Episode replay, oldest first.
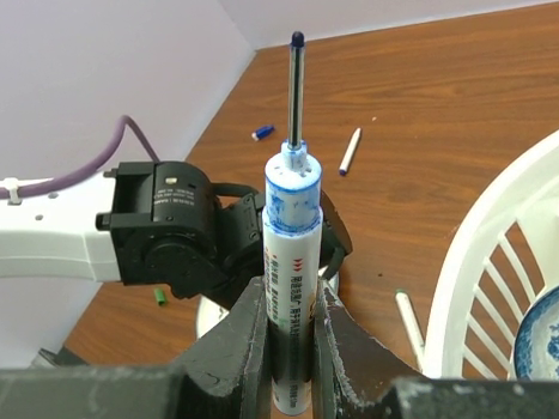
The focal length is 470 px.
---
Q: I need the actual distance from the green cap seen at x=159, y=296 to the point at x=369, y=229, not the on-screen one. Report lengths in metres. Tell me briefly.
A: Looks like 0.341 m.
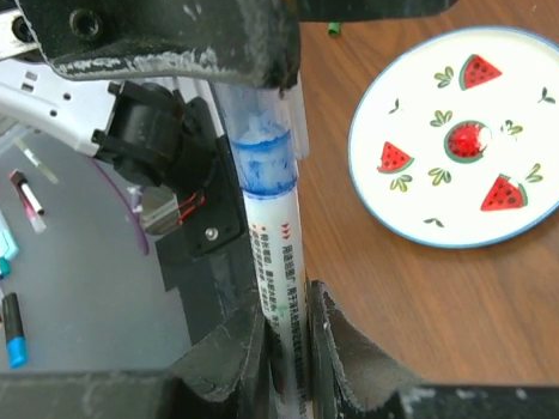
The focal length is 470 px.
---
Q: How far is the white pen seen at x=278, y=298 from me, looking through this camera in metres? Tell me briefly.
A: 0.104 m.
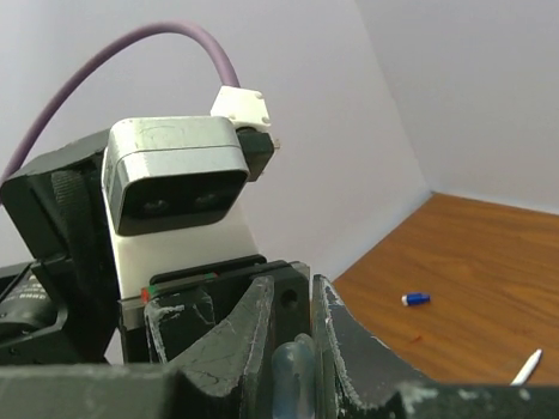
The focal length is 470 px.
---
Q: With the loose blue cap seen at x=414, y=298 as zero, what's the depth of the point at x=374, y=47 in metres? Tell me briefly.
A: About 0.148 m.
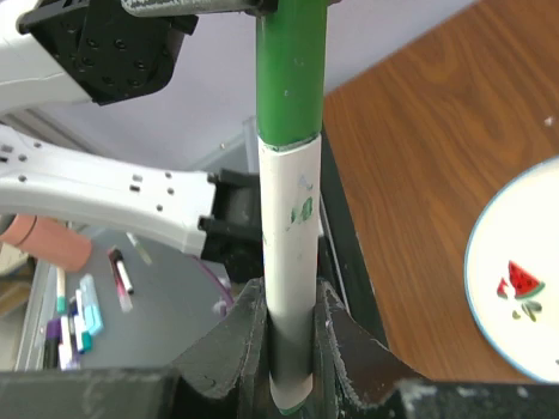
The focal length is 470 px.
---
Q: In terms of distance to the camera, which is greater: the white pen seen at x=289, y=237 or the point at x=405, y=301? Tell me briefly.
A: The point at x=405, y=301, it's more distant.
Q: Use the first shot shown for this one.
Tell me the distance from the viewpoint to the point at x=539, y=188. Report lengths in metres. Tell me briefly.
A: 0.331 m.
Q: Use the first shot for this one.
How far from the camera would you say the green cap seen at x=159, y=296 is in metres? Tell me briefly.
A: It's about 0.716 m away.
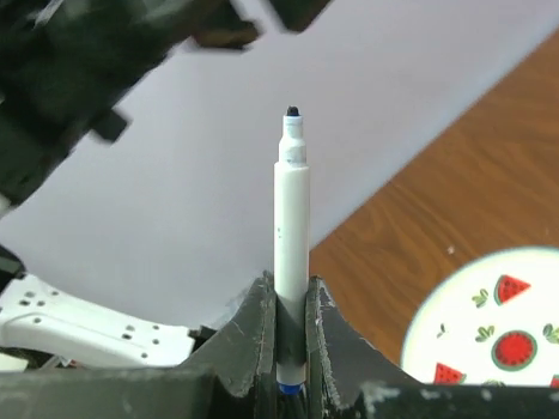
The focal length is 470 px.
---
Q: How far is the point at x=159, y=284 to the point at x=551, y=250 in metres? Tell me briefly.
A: 0.587 m or so.
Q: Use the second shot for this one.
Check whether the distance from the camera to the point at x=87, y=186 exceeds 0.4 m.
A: yep
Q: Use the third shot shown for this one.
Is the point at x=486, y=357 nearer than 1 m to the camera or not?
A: yep
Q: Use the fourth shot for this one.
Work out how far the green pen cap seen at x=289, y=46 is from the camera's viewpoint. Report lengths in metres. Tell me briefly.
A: Depth: 0.081 m.
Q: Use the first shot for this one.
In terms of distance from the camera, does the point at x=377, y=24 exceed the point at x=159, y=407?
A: yep
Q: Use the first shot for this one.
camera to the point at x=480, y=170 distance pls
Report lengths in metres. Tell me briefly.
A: 0.535 m.
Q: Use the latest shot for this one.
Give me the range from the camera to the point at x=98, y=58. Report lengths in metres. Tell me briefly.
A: About 0.250 m from the camera.
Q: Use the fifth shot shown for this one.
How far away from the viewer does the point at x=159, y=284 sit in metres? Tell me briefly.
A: It's about 0.790 m away.
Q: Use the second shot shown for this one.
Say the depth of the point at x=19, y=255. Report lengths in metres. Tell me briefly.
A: Roughly 0.685 m.
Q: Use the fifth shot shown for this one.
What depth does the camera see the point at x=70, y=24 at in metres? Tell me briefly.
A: Maybe 0.244 m.
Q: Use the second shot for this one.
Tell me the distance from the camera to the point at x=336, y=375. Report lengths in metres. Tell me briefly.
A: Its depth is about 0.076 m.
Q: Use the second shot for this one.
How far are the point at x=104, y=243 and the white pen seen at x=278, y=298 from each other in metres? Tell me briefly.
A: Around 0.550 m.
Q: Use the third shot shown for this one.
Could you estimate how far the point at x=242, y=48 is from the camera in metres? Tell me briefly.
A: 0.727 m from the camera.
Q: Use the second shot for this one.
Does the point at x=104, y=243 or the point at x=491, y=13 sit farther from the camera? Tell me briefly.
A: It's the point at x=104, y=243.
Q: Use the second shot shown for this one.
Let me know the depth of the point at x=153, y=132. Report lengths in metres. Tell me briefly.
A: I'd say 0.438 m.
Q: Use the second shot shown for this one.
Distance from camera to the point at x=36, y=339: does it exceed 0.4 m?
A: yep
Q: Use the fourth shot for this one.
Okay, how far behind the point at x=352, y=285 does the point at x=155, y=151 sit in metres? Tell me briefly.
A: 0.271 m behind.
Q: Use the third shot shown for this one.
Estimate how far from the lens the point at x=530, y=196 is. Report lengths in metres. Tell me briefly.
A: I'd estimate 0.725 m.
